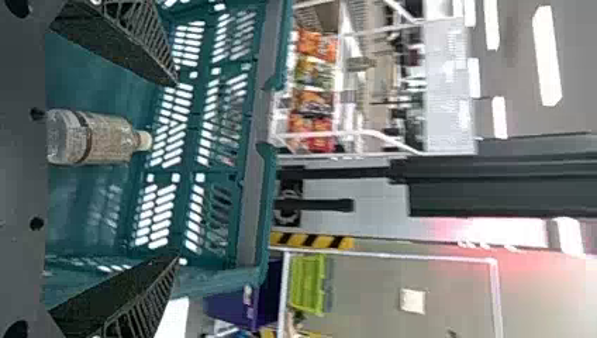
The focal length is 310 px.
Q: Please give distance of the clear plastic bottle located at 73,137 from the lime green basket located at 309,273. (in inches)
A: 63.1 in
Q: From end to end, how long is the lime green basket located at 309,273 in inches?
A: 12.5 in
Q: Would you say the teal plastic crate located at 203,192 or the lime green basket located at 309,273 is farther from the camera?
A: the lime green basket
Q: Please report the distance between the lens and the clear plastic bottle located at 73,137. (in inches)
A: 13.7 in
